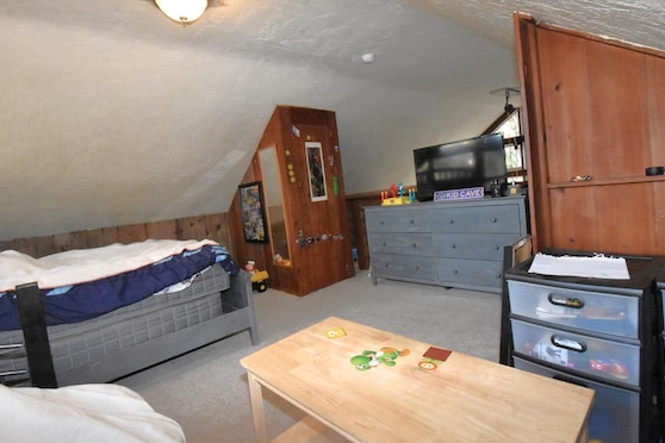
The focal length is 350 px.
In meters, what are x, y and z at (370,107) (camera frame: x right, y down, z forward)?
(0.44, -1.37, 4.22)

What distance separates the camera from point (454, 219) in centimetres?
317

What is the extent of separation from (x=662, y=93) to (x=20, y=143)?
3829 millimetres

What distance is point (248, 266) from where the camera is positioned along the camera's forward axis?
4.18m

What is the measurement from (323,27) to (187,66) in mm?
1027

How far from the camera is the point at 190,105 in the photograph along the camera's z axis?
2913 millimetres

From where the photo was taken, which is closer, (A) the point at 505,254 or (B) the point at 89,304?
(A) the point at 505,254

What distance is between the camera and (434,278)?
341 centimetres

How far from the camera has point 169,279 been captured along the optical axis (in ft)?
7.25

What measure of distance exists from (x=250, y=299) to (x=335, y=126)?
2355 mm

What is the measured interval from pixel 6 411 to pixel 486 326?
2.56m

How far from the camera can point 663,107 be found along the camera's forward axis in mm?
1561

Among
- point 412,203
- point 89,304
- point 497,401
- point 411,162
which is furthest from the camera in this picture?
point 411,162

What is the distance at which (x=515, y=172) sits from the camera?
572cm

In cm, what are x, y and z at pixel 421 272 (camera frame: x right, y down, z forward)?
(86, 49, 350)

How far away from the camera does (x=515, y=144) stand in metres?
4.72

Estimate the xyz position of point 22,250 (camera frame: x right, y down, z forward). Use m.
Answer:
(-2.99, 0.28, 3.30)

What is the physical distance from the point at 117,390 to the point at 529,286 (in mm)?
1633

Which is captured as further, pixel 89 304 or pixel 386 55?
pixel 386 55

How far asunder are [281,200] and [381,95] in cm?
170

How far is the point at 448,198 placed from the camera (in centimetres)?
333

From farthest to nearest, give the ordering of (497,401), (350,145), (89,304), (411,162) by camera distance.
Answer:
(411,162) > (350,145) > (89,304) > (497,401)

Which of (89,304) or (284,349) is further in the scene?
(89,304)
